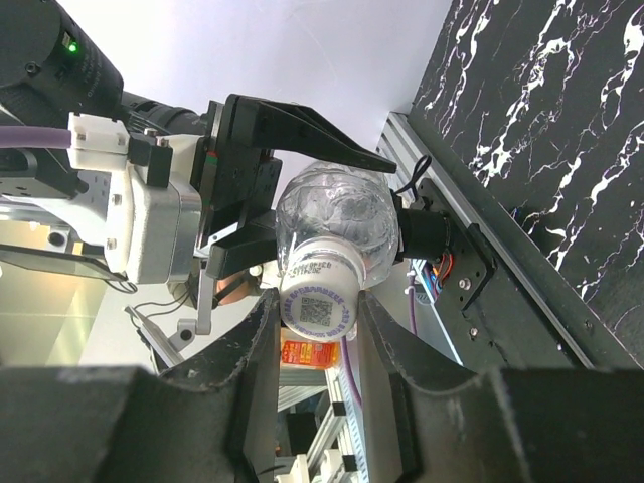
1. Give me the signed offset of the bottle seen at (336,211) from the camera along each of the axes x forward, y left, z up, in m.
[0.176, -0.005, 0.015]
